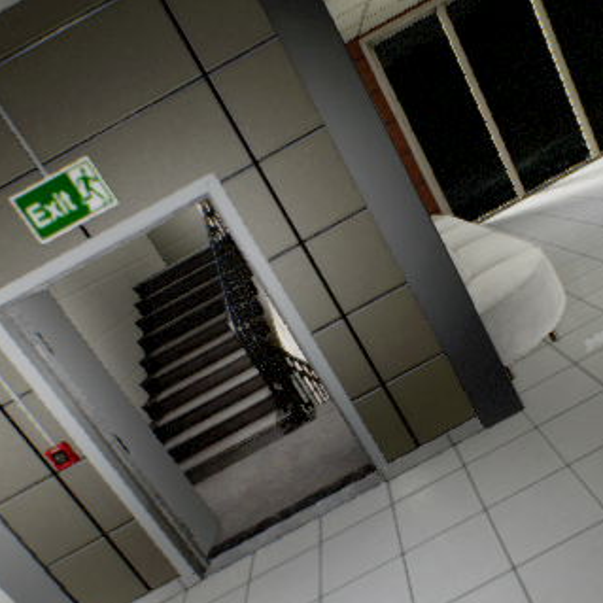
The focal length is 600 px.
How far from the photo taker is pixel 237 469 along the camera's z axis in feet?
18.2

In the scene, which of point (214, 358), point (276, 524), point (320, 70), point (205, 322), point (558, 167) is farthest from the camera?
point (558, 167)

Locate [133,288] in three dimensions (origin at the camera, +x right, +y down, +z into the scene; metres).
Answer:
(-2.04, -0.13, 8.18)

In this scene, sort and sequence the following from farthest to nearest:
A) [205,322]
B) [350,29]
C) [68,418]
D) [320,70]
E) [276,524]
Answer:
1. [350,29]
2. [205,322]
3. [276,524]
4. [68,418]
5. [320,70]

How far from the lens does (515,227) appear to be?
8.13 metres

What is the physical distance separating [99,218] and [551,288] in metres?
3.01

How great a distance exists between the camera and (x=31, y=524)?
4006mm

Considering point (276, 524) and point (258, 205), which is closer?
point (258, 205)

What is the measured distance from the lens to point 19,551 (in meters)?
4.01

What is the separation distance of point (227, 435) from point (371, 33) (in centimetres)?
635

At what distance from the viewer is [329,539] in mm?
3625

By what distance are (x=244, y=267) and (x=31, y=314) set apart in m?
3.60

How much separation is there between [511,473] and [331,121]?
2.19 meters

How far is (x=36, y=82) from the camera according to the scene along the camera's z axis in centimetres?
348

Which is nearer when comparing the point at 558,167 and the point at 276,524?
the point at 276,524

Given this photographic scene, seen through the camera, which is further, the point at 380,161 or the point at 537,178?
the point at 537,178

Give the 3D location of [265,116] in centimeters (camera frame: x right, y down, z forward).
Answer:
(-16, -99, 345)

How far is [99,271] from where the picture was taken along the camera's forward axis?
7.53 m

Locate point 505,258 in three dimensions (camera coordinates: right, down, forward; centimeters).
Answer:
(169, -35, 480)

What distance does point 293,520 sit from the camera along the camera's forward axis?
4.09 m

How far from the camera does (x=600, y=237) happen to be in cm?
590

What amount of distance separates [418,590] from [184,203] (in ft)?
7.84

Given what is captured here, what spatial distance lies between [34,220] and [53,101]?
2.06 feet
